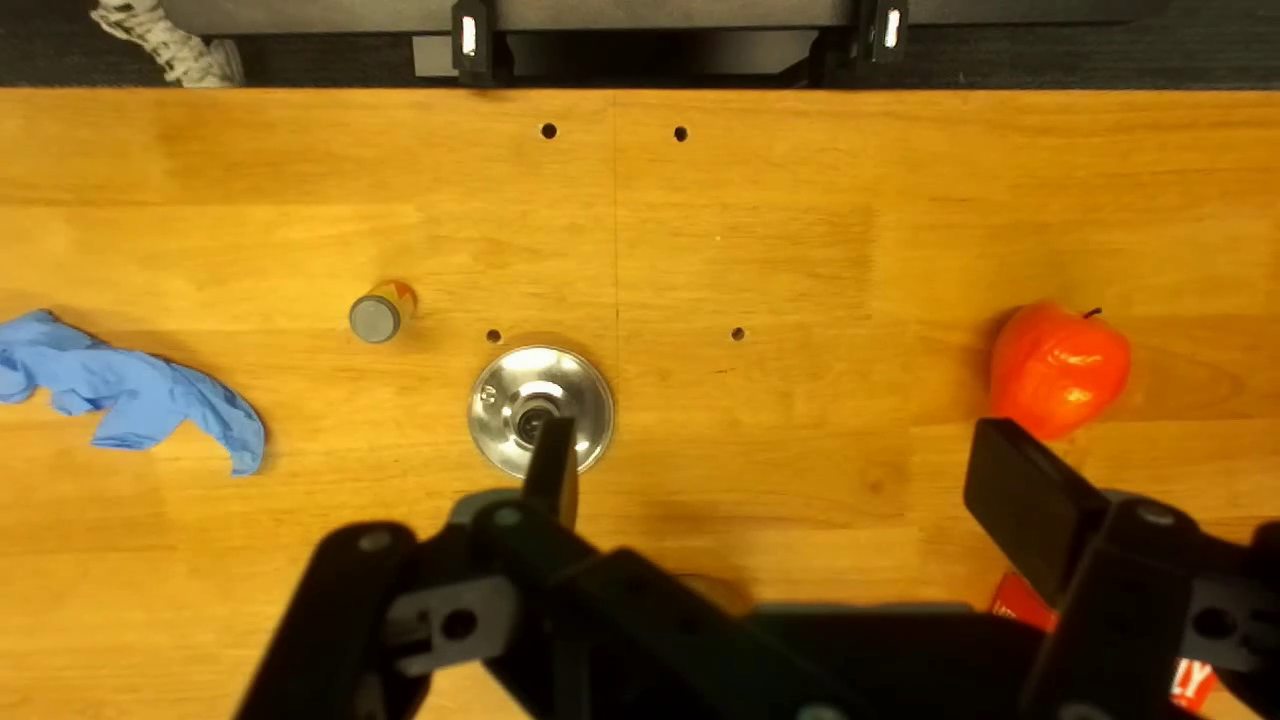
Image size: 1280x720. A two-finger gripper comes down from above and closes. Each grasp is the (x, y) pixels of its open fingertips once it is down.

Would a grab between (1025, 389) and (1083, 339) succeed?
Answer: No

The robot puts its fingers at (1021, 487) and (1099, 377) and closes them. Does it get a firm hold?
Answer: No

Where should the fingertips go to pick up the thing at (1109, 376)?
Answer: [[1016, 430], [1093, 299]]

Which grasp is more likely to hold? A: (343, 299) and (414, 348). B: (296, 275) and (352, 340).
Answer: A

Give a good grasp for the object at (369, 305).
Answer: [[363, 275], [413, 343]]

